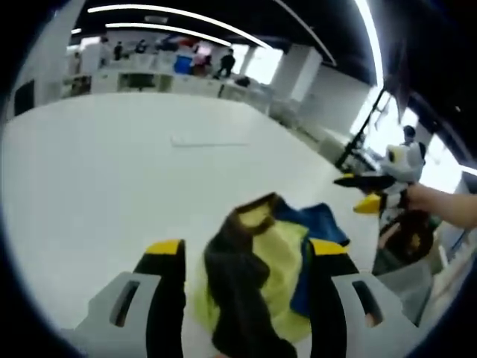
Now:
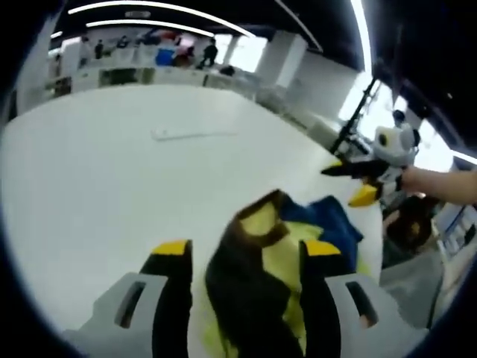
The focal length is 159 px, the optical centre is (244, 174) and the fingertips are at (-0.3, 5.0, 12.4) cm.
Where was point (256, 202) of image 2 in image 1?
[253, 201]
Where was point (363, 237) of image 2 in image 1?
[349, 241]
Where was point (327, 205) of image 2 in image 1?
[318, 211]
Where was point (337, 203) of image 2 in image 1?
[328, 210]
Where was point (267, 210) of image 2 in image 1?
[263, 209]
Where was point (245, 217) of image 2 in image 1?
[243, 212]
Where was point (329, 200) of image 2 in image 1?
[321, 206]
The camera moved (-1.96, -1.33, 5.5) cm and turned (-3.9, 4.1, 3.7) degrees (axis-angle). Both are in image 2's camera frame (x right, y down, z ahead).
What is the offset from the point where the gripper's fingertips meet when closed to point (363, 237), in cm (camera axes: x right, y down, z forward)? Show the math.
Same point in image 1: (349, 241)
Lens distortion: too large to triangulate
Estimated depth ≈ 22.1 cm
Right of the camera ≈ 22.5 cm
Down from the camera ≈ 11.9 cm
Offset = (right, down, depth) - fingertips = (22.5, 11.9, 22.1) - (-0.3, 5.0, 12.4) = (22.8, 6.9, 9.7) cm
Between the fingers? no
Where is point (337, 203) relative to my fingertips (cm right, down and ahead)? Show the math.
Same point in image 1: (328, 210)
Lens distortion: too large to triangulate
Estimated depth ≈ 28.9 cm
Right of the camera ≈ 19.5 cm
Down from the camera ≈ 6.1 cm
Offset = (right, down, depth) - fingertips = (19.5, 6.1, 28.9) - (-0.3, 5.0, 12.4) = (19.8, 1.1, 16.5) cm
Between the fingers? no
